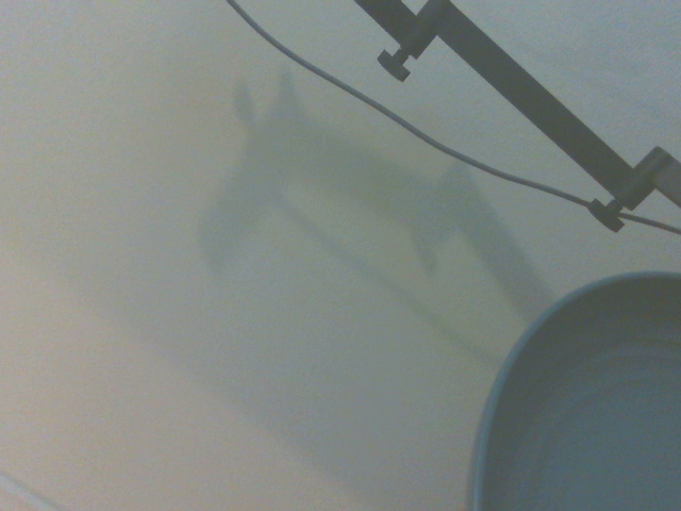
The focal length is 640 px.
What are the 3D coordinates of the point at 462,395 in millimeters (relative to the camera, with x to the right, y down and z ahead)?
(154, 164, 799)

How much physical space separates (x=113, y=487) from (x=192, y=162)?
45.0cm

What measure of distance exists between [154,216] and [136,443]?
0.999ft

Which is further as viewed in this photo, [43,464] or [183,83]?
[43,464]

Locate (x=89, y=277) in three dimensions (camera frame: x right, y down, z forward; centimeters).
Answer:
(-28.9, 1.6, 75.6)

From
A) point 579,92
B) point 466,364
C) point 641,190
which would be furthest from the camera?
point 466,364

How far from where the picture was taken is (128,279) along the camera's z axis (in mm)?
755

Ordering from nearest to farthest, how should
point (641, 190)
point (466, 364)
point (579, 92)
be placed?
1. point (641, 190)
2. point (579, 92)
3. point (466, 364)

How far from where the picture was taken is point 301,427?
0.82m

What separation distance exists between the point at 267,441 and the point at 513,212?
41.7cm

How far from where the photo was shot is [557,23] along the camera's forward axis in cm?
66.2

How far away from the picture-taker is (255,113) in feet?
2.28

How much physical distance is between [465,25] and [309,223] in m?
0.28

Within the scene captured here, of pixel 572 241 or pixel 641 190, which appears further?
pixel 572 241

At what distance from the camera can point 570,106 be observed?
69.1cm

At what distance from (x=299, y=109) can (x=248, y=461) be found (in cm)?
45.3

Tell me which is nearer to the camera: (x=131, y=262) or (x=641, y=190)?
(x=641, y=190)

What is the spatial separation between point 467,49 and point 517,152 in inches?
7.39

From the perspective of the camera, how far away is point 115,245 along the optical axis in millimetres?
743

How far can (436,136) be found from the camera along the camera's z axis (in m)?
0.70

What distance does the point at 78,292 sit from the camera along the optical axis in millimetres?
762

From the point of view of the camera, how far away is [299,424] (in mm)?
817

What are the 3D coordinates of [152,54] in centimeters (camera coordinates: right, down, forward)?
(-19.5, -22.0, 68.3)
